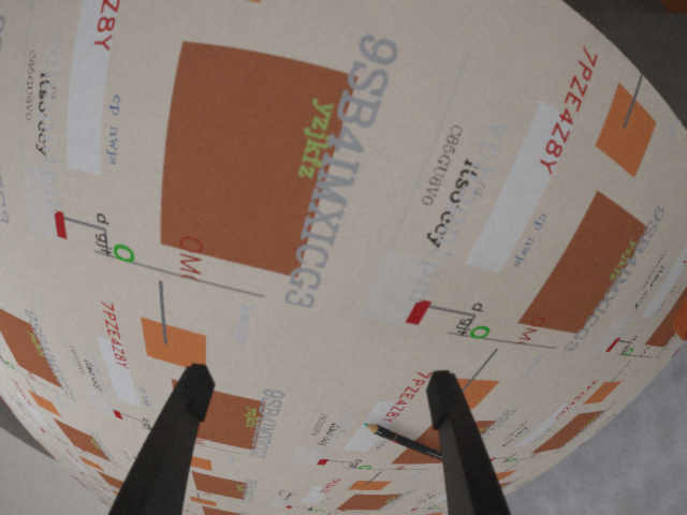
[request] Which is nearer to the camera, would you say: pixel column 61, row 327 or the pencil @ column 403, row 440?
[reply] pixel column 61, row 327
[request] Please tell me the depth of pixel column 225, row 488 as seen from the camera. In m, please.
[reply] approx. 0.335 m
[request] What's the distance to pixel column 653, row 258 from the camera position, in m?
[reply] approx. 0.161 m
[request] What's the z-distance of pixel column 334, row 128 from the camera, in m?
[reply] approx. 0.119 m
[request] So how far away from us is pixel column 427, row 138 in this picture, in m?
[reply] approx. 0.122 m
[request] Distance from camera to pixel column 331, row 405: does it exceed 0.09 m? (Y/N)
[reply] Y
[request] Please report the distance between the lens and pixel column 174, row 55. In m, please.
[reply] approx. 0.098 m
